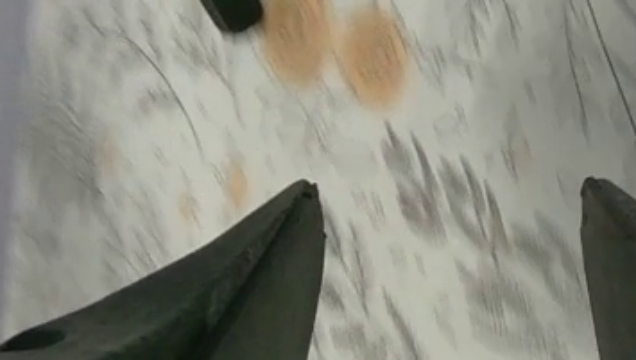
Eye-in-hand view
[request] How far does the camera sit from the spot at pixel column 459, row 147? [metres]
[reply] 0.188 metres
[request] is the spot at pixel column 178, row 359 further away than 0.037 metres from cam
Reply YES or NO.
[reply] YES
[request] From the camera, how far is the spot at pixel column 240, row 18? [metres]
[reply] 0.252 metres
